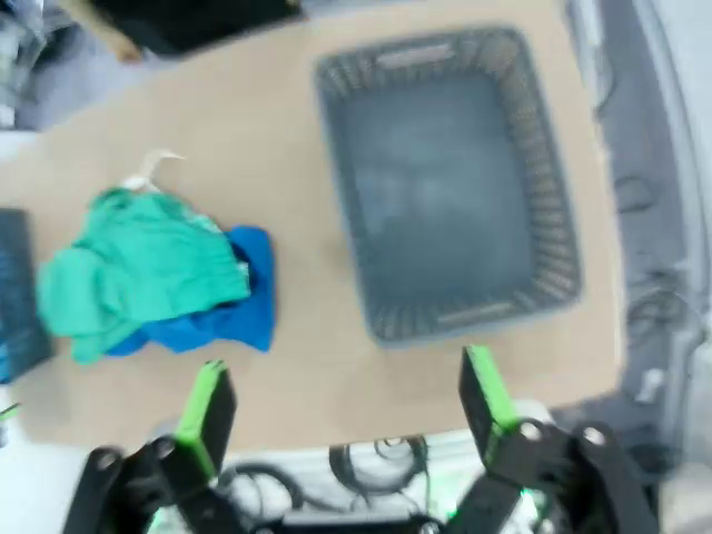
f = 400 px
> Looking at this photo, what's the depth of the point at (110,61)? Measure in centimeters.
Approximately 136.9 centimeters.
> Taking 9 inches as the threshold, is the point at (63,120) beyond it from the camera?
Yes.
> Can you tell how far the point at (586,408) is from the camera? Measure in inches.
Approximately 54.2 inches.
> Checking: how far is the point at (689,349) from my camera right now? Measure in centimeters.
Approximately 129.1 centimeters.
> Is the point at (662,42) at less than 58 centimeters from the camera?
No.
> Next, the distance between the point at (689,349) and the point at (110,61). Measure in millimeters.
Approximately 2816 millimeters.
